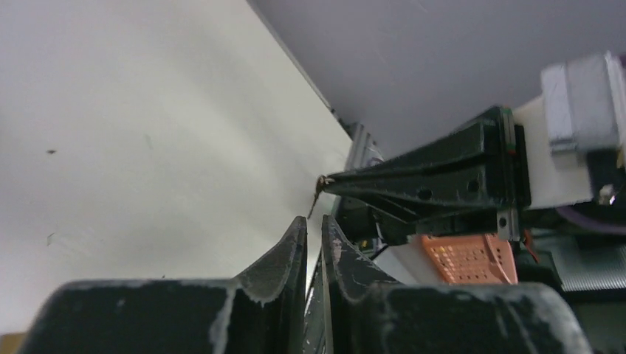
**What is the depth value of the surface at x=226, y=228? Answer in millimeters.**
409

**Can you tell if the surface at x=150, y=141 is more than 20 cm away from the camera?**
Yes.

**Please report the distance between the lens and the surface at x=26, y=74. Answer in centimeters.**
28.9

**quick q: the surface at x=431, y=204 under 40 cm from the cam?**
Yes.

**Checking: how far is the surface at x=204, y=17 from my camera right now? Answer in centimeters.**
49.1

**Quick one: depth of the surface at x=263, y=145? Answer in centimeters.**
50.9

